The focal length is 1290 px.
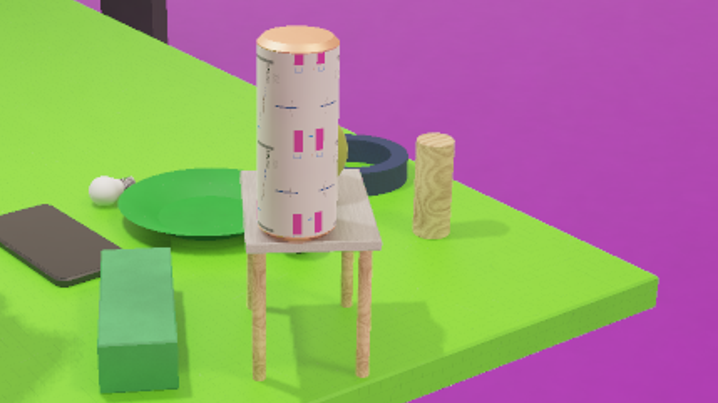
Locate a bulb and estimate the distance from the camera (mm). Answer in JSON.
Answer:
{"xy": [107, 189], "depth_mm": 1156}

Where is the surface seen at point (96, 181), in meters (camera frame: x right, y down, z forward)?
(-0.236, -0.018, 1.160)

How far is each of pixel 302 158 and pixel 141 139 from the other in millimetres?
550

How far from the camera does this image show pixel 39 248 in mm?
1065

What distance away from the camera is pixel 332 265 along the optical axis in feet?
3.51

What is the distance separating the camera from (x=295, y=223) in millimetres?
839

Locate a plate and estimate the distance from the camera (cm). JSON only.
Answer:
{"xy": [188, 203], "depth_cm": 117.3}

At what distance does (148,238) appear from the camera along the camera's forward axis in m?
1.11

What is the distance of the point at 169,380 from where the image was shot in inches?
34.51

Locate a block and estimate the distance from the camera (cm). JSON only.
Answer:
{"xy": [136, 321], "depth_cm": 88.9}

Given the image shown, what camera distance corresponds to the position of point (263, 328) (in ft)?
2.88

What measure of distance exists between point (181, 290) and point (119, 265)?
0.07 meters

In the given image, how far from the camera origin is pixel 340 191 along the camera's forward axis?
93.1 cm

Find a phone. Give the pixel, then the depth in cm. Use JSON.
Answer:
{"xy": [49, 243], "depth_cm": 107.5}

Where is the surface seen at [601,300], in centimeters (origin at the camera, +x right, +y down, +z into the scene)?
(19.3, 7.9, 102.8)

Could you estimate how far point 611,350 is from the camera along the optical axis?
2.49 m
